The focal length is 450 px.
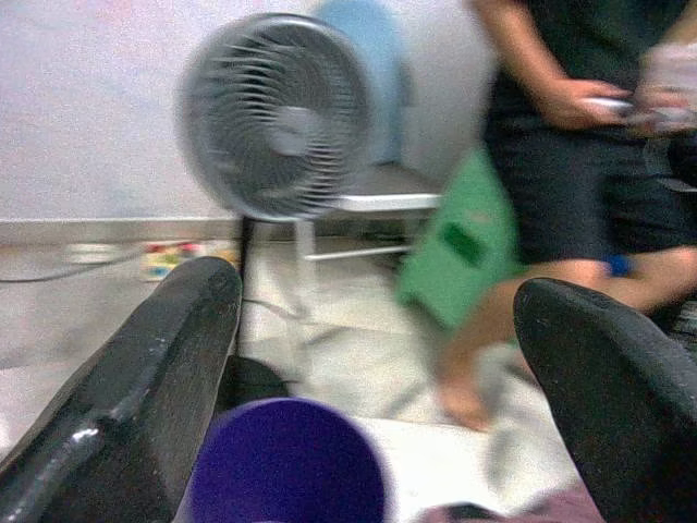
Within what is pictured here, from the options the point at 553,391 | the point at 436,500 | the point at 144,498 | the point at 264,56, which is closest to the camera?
the point at 144,498

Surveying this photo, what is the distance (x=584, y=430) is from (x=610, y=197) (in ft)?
3.50

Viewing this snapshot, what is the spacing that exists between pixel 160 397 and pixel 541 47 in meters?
1.03

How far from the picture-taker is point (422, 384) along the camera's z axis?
110.7 centimetres

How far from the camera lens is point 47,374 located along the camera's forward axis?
906 mm

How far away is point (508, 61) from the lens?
91.6cm

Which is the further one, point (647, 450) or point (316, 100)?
point (316, 100)

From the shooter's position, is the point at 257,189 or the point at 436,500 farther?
the point at 436,500

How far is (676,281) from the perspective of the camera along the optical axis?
100.5 cm

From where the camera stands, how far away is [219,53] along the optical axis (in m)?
0.49

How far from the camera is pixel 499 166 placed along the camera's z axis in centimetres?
98.6

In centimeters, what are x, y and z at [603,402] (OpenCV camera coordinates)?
(4.1, 2.3, 7.2)

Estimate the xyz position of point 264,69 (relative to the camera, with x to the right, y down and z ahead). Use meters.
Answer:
(-0.103, -0.224, 0.514)

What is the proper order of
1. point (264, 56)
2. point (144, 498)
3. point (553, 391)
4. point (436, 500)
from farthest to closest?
point (436, 500)
point (264, 56)
point (553, 391)
point (144, 498)

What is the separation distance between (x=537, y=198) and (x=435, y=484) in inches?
24.20

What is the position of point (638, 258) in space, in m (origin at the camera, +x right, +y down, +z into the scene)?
(0.669, -0.005, 1.026)

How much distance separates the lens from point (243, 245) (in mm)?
722

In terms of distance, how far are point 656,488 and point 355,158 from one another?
58.4 centimetres

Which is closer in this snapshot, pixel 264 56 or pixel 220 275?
pixel 220 275

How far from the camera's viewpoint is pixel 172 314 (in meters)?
0.07

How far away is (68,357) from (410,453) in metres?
0.76

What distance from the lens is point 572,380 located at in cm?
8.2

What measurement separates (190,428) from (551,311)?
0.07 meters
